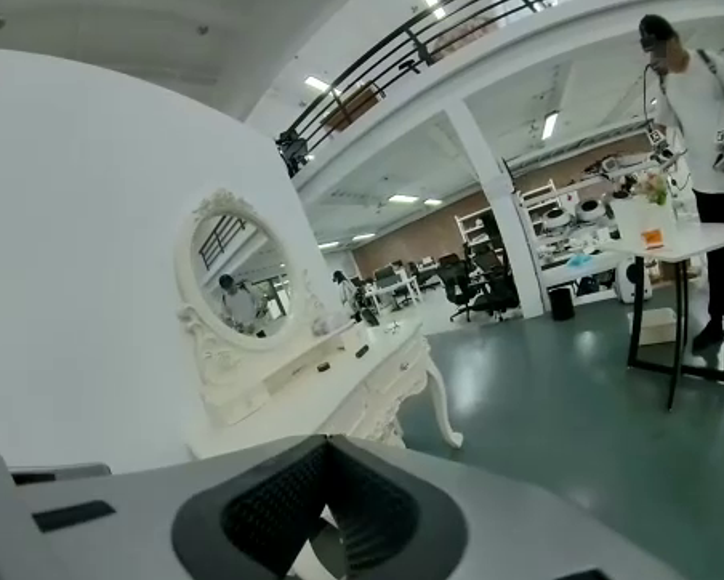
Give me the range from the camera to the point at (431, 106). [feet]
7.7

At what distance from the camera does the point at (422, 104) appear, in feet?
7.9

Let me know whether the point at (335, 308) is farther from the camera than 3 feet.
yes

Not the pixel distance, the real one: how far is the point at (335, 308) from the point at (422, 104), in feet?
8.4

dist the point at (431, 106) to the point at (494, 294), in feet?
7.6

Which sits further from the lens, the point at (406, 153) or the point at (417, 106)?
point at (406, 153)

